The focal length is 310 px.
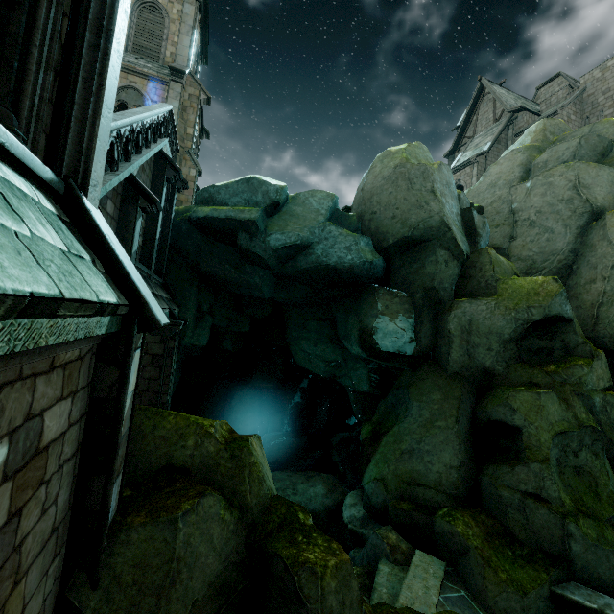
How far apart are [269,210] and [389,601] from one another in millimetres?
13239

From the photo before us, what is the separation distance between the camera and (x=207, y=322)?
54.2 ft

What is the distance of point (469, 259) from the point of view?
523 inches

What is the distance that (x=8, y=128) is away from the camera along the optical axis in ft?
8.38

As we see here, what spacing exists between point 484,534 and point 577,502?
275 centimetres

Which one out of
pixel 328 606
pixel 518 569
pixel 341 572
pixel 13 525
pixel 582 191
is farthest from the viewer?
pixel 582 191

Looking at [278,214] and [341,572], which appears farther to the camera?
[278,214]

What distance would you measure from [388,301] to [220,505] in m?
9.99

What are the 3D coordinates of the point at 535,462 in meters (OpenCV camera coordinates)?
(6.51, 4.44, 8.73)

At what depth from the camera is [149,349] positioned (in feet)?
26.9

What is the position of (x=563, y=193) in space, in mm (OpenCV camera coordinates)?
(11050, -4895, 13219)

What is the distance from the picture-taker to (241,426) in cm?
2456

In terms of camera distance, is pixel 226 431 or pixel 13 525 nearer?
pixel 13 525

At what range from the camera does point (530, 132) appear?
17719 mm

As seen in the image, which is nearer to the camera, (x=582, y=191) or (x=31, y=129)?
(x=31, y=129)

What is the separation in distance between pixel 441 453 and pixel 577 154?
1456 centimetres

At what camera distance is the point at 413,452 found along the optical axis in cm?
1124

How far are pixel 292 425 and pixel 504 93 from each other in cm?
3749

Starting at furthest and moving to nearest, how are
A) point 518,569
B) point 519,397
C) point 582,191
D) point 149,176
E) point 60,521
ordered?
point 582,191, point 149,176, point 519,397, point 518,569, point 60,521

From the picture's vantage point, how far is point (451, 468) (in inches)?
406

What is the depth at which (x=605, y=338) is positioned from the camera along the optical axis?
11617 mm

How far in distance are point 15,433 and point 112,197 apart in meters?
6.97

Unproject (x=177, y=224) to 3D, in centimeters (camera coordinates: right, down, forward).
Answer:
(-623, -393, 1470)
